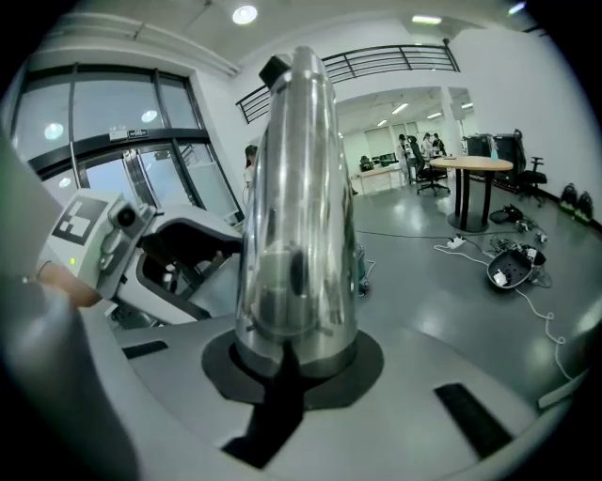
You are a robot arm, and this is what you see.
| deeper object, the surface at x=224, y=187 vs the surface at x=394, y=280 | The surface at x=224, y=187 |
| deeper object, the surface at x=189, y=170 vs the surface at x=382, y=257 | The surface at x=189, y=170 |
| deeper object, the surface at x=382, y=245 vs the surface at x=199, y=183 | The surface at x=199, y=183 |
